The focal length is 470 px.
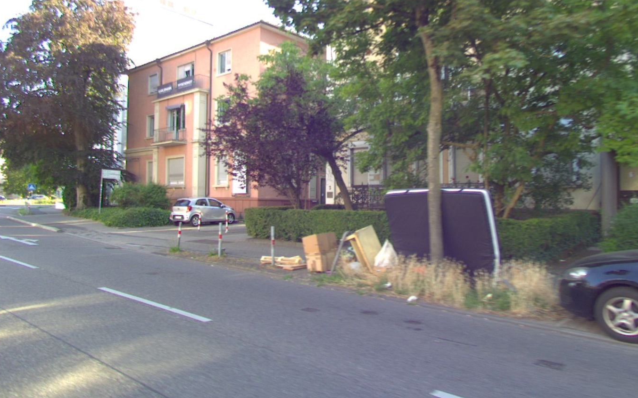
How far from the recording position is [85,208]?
116 feet

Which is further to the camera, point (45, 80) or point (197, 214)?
point (45, 80)

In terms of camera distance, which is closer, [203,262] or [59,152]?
[203,262]

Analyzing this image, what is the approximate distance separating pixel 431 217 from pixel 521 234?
10.6ft

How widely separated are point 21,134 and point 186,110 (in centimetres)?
1076

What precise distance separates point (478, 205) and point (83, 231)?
20.8m

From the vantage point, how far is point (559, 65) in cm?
866

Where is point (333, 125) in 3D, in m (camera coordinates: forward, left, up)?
(17.27, -0.52, 2.63)

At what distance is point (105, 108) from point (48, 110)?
7.89 m

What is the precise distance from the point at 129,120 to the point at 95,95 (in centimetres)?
301

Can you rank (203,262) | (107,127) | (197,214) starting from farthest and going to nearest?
(107,127) → (197,214) → (203,262)

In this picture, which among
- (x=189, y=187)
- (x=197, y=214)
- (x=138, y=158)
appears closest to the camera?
(x=197, y=214)

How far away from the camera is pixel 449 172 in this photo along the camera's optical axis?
18.0 m

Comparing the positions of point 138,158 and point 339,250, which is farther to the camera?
point 138,158

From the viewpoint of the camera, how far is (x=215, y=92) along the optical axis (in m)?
30.0

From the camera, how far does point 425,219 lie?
8.38 m

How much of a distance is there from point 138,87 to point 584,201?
32.4 metres

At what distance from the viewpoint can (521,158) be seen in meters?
10.1

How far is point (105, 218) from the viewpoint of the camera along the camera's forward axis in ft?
86.5

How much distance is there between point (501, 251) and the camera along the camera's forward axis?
25.4 feet

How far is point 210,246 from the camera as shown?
15.6m

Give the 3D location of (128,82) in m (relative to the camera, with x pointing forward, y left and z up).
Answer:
(37.84, 15.38, 9.18)

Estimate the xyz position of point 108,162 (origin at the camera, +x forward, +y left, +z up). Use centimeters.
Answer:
(3490, 1568, 262)
